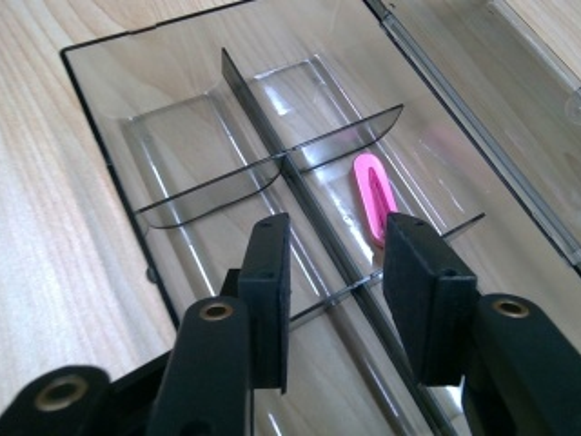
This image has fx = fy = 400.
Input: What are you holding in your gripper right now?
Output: Nothing, the gripper's jaws are open and empty.
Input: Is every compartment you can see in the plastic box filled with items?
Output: No, most of the compartments in view are empty.
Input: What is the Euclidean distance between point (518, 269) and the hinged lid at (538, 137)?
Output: Straight-line distance, point (518, 269) to the hinged lid at (538, 137): 8.1 centimeters.
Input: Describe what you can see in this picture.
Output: A black two-fingered gripper is positioned over an open, clear plastic box with dividers, which sits on a light wood-grain surface and has a small pink object in one of its compartments.
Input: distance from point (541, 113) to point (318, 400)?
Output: The real-world distance between point (541, 113) and point (318, 400) is approximately 19.2 centimeters.
